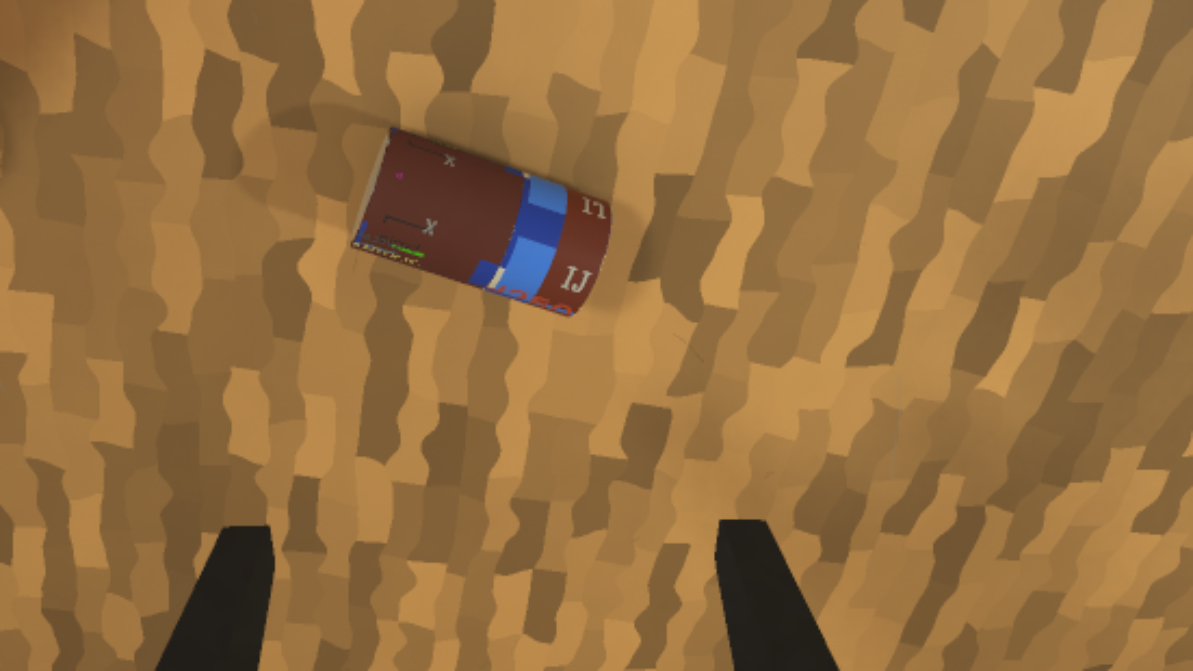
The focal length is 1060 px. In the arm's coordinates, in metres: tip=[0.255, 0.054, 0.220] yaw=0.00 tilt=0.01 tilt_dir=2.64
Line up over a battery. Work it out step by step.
Battery: at (481, 224)
Where the gripper would land: (497, 117)
Error right in the picture ~ -0.004 m
Error up in the picture ~ -0.015 m
Picture right, in the arm's axes = (cos(yaw), sin(yaw)) = (cos(0.00), sin(0.00)) = (1.000, 0.000)
Picture up, in the arm's axes = (-sin(yaw), cos(yaw)) = (0.000, 1.000)
Move = error right * picture right + error up * picture up = -0.004 * (1.000, 0.000) + (-0.015) * (0.000, 1.000) = (-0.004, -0.015) m
Target = tip + move = (0.255, 0.054) + (-0.004, -0.015) = (0.251, 0.039) m
Length of the move = sqrt((-0.004)**2 + (-0.015)**2) = 0.016 m
Already lined up (within 0.02 m)? 0.016 < 0.02, so yes
